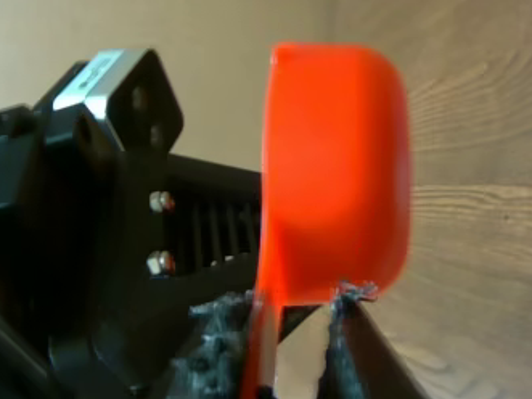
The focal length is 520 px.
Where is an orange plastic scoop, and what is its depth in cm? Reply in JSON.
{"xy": [338, 155], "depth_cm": 9.8}
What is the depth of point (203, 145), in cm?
84.5
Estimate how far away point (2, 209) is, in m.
0.106
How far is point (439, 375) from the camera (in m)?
0.473
